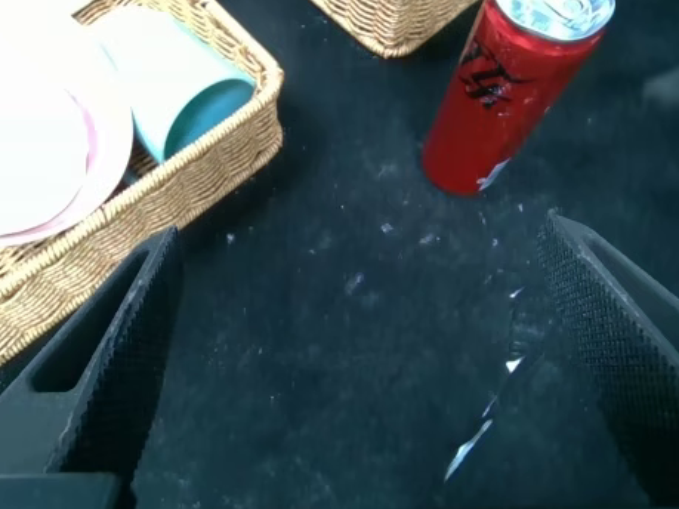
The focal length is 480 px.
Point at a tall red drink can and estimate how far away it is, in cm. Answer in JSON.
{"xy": [536, 33], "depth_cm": 21.3}
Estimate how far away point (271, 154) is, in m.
0.347
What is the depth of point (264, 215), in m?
0.333
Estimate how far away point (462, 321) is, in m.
0.313
